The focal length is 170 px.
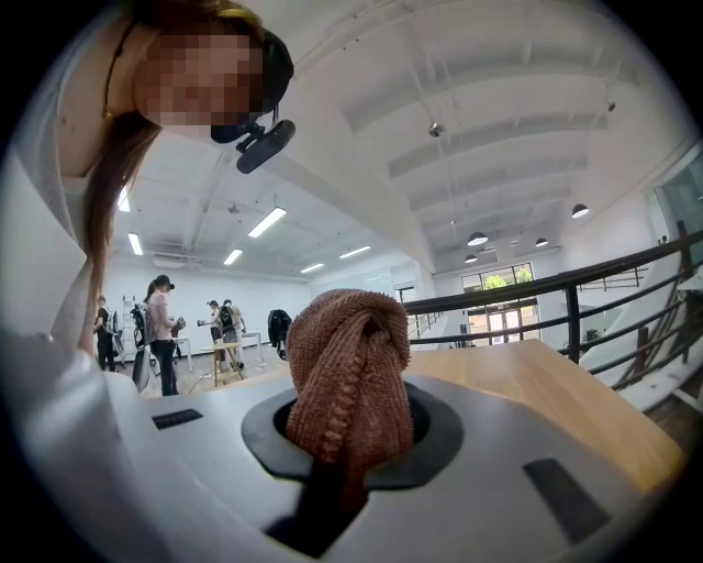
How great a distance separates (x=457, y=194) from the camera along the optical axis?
3.881 meters

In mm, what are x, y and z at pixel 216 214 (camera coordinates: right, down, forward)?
(-3543, -1731, 3338)

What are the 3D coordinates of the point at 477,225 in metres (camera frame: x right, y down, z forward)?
(4.532, -2.121, 5.223)

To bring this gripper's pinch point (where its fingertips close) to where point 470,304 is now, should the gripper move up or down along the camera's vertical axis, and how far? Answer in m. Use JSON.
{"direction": "down", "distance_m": 0.058}

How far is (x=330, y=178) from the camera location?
147.6 centimetres

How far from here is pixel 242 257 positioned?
5771mm

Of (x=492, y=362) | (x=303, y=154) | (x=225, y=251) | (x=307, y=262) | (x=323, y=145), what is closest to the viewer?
(x=492, y=362)

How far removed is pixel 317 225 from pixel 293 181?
3.901 m

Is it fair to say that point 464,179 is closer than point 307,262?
Yes

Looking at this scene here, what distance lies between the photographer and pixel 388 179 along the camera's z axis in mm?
3301

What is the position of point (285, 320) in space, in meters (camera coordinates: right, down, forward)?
(-1.206, 0.645, 2.670)

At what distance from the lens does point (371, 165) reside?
2.587 metres

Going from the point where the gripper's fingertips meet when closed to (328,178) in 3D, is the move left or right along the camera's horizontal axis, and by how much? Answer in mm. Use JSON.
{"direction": "left", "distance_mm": 255}

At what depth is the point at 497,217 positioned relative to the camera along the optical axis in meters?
4.708

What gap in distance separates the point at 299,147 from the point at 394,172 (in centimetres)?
276.4

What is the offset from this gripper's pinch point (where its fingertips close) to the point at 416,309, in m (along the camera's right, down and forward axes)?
(0.355, 0.100, 0.802)

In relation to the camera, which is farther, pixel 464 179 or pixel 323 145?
pixel 464 179

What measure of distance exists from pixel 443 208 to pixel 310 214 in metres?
3.975

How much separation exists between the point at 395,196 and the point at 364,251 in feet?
10.419

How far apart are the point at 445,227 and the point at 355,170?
14.969ft

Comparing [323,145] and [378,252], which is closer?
[323,145]

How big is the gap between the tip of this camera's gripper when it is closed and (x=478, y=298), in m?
0.896

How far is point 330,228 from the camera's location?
531.1 cm

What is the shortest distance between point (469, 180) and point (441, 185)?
2.589 ft

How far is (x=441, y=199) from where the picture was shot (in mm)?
4077

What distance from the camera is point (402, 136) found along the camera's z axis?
2.352 metres

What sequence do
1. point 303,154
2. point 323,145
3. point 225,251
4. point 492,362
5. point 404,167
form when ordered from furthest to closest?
point 225,251
point 404,167
point 323,145
point 303,154
point 492,362
